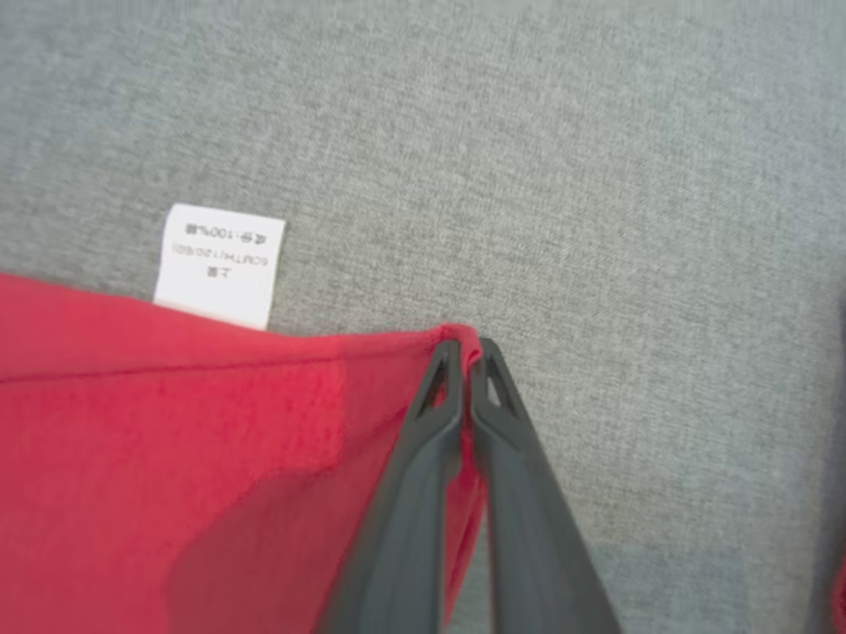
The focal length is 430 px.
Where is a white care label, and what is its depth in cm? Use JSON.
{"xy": [220, 264], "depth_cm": 10.2}
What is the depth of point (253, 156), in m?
0.106
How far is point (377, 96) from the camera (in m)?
0.115
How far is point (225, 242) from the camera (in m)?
0.102
